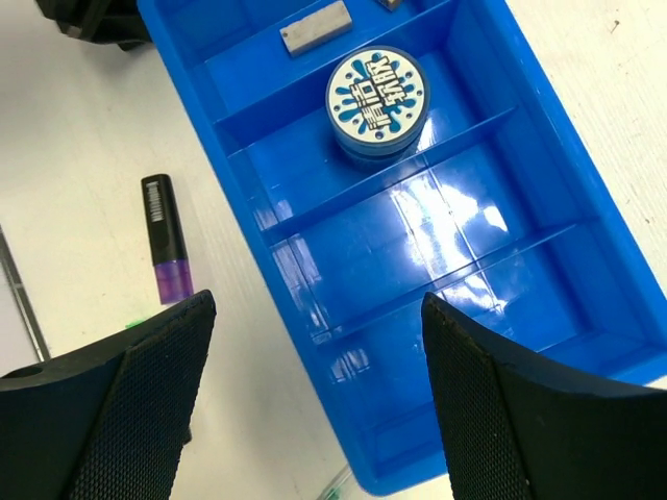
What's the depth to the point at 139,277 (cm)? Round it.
34 cm

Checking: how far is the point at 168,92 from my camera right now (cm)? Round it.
34 cm

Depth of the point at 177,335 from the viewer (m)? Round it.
0.11 m

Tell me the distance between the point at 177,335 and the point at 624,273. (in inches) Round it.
9 in

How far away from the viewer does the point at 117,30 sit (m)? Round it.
0.30 m

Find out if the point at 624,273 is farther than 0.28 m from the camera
nope

